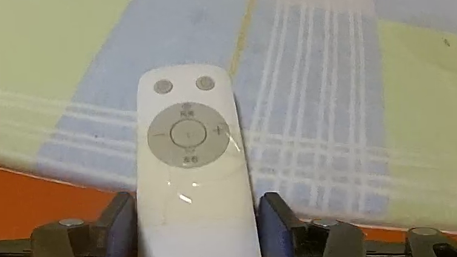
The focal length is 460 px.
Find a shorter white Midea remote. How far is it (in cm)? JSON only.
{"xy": [199, 256], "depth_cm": 12.4}
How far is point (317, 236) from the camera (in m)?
0.10
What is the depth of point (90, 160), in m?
0.18
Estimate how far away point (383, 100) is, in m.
0.20
